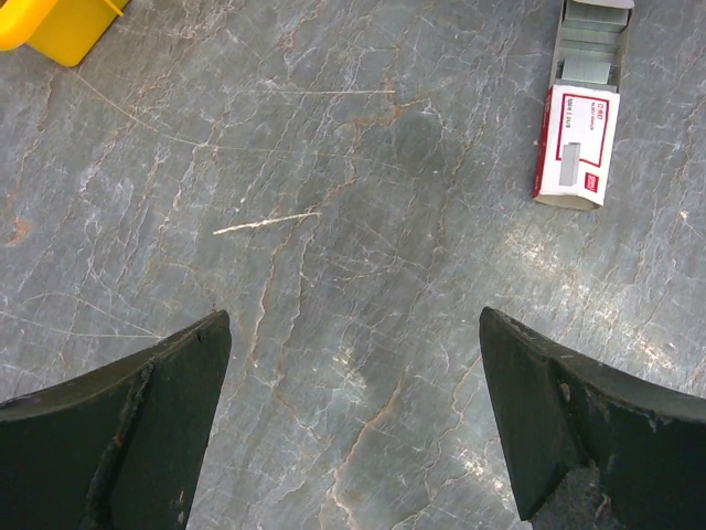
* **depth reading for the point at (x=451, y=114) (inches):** 11
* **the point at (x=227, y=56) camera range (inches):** 11
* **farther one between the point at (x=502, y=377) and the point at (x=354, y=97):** point at (x=354, y=97)
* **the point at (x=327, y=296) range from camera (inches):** 11
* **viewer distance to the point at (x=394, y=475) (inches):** 10
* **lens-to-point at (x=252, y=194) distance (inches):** 11
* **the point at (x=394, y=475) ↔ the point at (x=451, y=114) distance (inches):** 9
